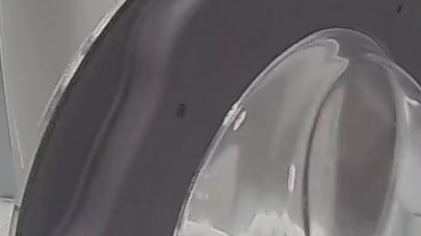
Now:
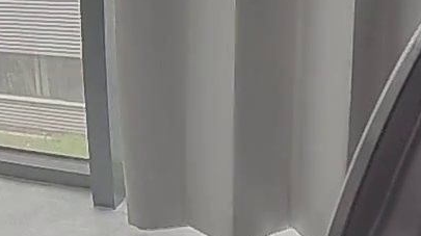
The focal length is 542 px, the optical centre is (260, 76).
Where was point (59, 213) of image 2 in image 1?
out of view
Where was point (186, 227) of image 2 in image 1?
hidden
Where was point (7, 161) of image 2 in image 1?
out of view
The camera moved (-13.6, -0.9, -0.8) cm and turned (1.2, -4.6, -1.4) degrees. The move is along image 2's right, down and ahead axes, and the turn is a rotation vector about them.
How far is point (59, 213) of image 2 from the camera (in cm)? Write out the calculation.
Match in image 1: out of view, so can't triangulate
Depth by eye ~ 130.7 cm
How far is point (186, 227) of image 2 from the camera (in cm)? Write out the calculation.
Match in image 1: hidden, so can't triangulate
Depth by eye ~ 126.4 cm
